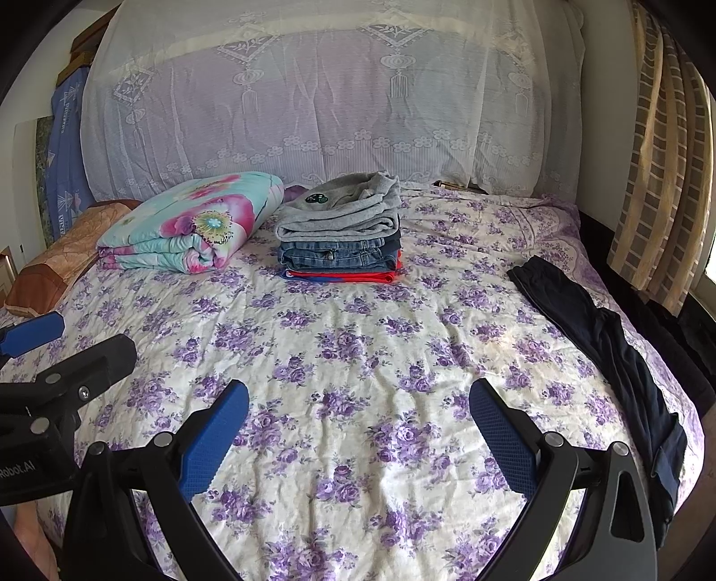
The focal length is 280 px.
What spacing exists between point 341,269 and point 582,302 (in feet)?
1.761

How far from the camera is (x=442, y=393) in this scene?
1.028 ft

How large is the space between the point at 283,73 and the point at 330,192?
47.4 cm

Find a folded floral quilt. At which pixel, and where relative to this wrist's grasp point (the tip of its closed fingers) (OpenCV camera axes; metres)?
(188, 223), offset (-0.338, -0.198, 0.322)

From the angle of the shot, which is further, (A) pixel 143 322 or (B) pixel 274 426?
(A) pixel 143 322

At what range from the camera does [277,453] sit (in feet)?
0.794

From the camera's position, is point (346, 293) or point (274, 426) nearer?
point (274, 426)

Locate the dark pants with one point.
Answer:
[600, 353]

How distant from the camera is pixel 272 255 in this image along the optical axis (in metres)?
0.585

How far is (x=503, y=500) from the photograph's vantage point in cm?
19.8

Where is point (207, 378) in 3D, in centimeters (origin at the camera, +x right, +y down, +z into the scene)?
(-19.5, 9.4, 30.7)

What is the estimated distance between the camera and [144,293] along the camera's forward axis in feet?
1.392

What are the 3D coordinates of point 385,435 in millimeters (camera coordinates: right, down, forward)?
(26, 135, 265)

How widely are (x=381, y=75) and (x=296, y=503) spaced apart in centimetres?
91.7

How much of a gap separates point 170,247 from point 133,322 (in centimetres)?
18.8

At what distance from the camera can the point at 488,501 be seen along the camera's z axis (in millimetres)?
199

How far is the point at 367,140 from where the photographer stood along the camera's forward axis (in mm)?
693

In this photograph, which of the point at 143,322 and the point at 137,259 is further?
the point at 137,259

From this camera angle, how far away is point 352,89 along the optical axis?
0.606 m
